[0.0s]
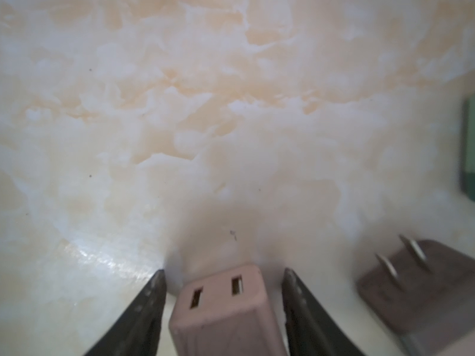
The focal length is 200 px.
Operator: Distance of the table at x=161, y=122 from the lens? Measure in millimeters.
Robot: 85 mm
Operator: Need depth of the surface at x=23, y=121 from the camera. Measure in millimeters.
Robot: 82 mm
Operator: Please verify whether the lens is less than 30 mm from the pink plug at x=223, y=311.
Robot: No
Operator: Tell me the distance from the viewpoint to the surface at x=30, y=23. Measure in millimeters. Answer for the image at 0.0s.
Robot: 79 mm
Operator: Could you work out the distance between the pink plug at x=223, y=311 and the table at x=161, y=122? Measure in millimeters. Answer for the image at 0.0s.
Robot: 73 mm
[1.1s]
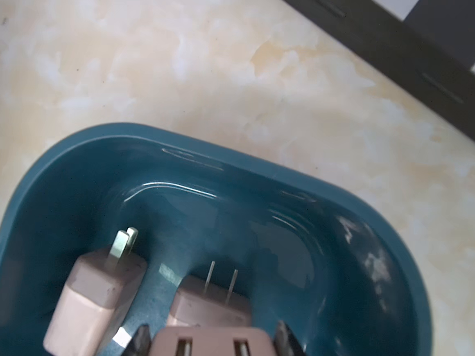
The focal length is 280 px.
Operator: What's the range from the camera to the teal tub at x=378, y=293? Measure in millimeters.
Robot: 119 mm
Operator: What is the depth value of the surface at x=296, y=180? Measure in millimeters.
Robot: 104 mm
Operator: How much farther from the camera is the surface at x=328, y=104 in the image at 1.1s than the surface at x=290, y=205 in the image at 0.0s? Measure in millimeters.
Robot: 83 mm
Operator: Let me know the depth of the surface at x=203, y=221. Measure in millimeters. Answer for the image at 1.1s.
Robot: 162 mm
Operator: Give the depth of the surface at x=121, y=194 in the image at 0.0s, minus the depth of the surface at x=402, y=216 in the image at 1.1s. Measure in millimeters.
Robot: -81 mm
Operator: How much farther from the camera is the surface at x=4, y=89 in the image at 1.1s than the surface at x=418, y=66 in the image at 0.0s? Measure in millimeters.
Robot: 87 mm
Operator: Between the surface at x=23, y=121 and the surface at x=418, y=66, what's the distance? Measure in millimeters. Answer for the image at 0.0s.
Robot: 173 mm
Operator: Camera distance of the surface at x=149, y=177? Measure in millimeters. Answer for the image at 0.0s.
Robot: 88 mm
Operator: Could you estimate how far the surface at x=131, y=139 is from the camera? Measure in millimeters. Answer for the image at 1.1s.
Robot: 102 mm
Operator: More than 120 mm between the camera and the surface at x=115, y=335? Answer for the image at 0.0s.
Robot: No
